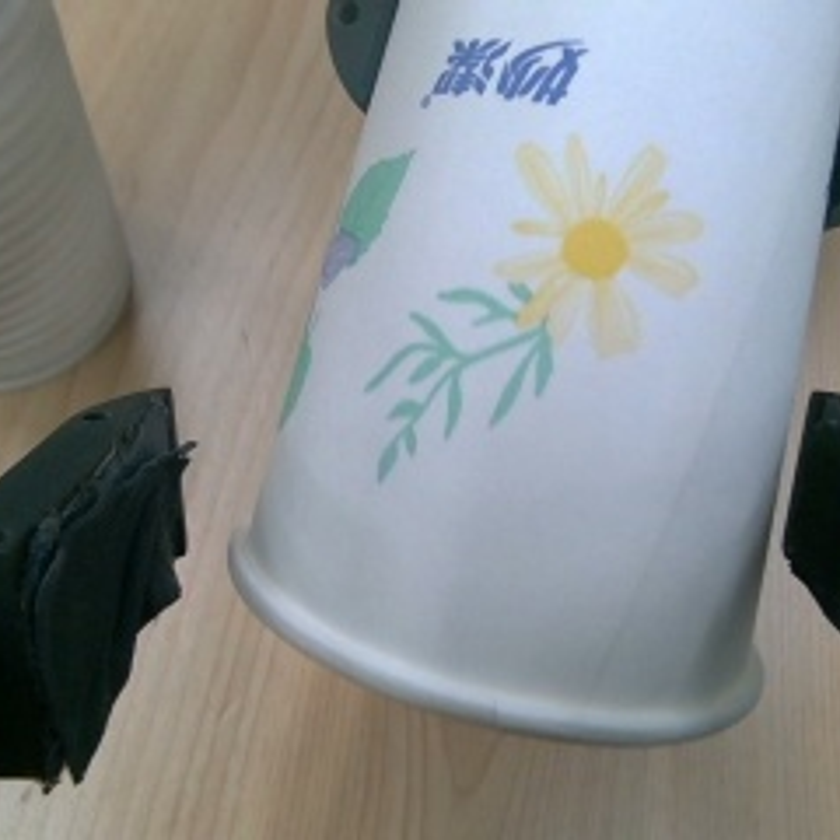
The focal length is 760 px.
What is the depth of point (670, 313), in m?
0.072
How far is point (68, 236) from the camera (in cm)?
17.5
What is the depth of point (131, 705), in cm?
17.4
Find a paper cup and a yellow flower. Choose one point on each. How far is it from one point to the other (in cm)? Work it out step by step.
Paper cup: at (498, 551), depth ≈ 7.3 cm
Yellow flower: at (614, 229), depth ≈ 7.0 cm
Offset across the image ≈ 3.2 cm
Depth offset = 7.3 - 7.0 = 0.3 cm
Distance = √(offset across the image² + depth offset²) = √(3.2² + 0.3²) = 3.2 cm
